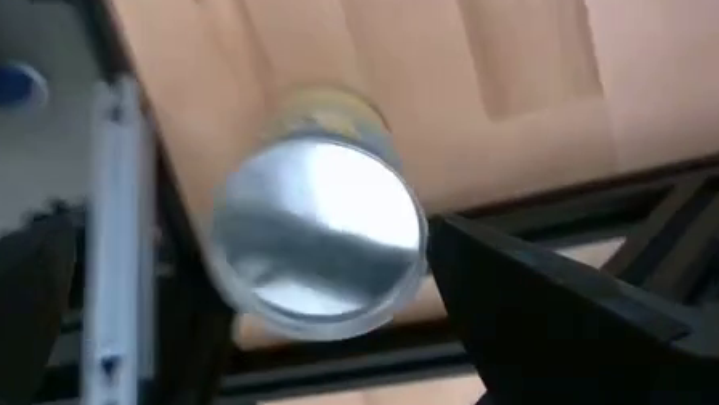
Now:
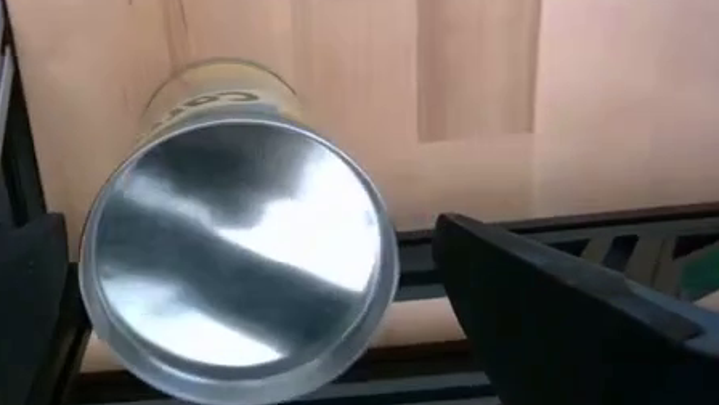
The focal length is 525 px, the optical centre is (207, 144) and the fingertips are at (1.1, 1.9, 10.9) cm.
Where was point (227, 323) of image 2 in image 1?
[314, 286]
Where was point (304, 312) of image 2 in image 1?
[368, 276]
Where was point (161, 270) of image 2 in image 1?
[264, 251]
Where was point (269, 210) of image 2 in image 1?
[331, 204]
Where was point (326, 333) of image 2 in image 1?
[385, 291]
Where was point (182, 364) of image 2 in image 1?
[286, 312]
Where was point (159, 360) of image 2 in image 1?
[272, 311]
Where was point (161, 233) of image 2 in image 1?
[260, 226]
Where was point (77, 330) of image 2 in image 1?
[231, 315]
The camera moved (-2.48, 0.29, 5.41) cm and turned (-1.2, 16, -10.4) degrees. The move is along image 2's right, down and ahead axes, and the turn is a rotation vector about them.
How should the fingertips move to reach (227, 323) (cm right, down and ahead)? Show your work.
Same point in image 1: (314, 286)
Lens distortion: small
Without the rotation = (314, 286) rotated by (1.2, -16, 10.4) degrees = (141, 276)
Disparity in x = 141 - 227 = -86 px
Pixels from centre = 141 - 207 = -66 px
Depth = (focal length · move right - pixels from centre · move ahead) / disparity = (525 · (-2.48) - (-66) · 5.41) / (-86) = (-1302 - (-357.06)) / (-86) = -944.94 / (-86) = 11.0 cm
Right of the camera = (x - centre x) · depth / focal length = (227 - 207) · 11.0 / 525 = 0.4 cm
Down from the camera = (y - centre y) · depth / focal length = (323 - 144) · 11.0 / 525 = 3.8 cm
Offset = (right, down, depth) - fingertips = (0.4, 3.8, 11.0) - (1.1, 1.9, 10.9) = (-0.7, 1.9, 0.1) cm
Would the fingertips close on that exact spot? no
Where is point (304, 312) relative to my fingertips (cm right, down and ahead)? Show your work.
Same point in image 1: (368, 276)
Lens distortion: small
Without the rotation = (368, 276) rotated by (1.2, -16, 10.4) degrees = (193, 272)
Disparity in x = 193 - 304 = -111 px
Pixels from centre = 193 - 207 = -14 px
Depth = (focal length · move right - pixels from centre · move ahead) / disparity = (525 · (-2.48) - (-14) · 5.41) / (-111) = (-1302 - (-75.74)) / (-111) = -1226.26 / (-111) = 11.0 cm
Right of the camera = (x - centre x) · depth / focal length = (304 - 207) · 11.0 / 525 = 2.0 cm
Down from the camera = (y - centre y) · depth / focal length = (312 - 144) · 11.0 / 525 = 3.5 cm
Offset = (right, down, depth) - fingertips = (2.0, 3.5, 11.0) - (1.1, 1.9, 10.9) = (0.9, 1.6, 0.1) cm
Would the fingertips close on that exact spot? maybe
